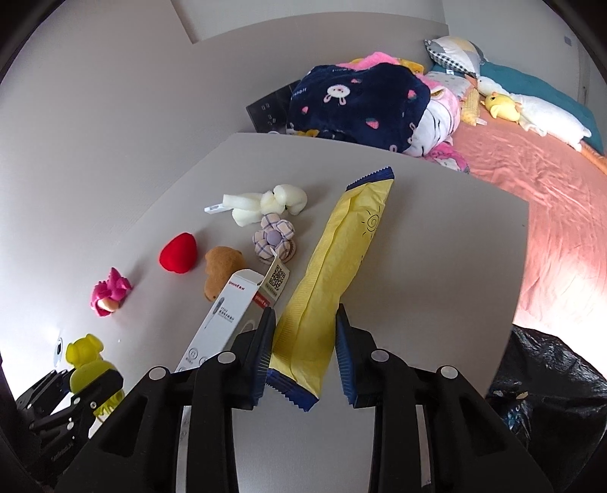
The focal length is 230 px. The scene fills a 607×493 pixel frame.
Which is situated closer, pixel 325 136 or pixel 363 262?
pixel 363 262

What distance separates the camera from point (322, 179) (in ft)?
0.780

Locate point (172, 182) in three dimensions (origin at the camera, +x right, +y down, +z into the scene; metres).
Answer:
(-0.241, -0.132, 0.363)

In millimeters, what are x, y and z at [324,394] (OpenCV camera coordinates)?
(13, 86, 124)

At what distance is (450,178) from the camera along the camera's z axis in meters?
0.191

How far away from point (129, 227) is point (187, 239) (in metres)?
0.226

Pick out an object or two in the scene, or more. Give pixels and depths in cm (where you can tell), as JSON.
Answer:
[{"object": "yellow wrapper", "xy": [334, 281], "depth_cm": 11.4}, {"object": "brown plush toy", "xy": [222, 269], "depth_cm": 16.8}, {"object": "pink sheet", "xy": [550, 197]}, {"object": "black trash bag", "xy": [546, 379]}, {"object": "white box", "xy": [224, 322], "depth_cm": 14.2}]

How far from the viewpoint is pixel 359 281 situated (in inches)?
6.36

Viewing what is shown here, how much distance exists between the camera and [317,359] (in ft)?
0.320

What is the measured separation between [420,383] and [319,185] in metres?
0.208

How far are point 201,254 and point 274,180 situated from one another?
11.8 centimetres

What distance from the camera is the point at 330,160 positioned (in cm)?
25.5

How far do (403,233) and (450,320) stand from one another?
7.8cm

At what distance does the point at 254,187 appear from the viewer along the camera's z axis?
10.52 inches

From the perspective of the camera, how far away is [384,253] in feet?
0.552

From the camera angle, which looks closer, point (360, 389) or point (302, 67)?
point (360, 389)

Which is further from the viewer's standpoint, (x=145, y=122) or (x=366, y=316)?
(x=145, y=122)

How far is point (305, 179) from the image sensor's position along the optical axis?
24.6 cm
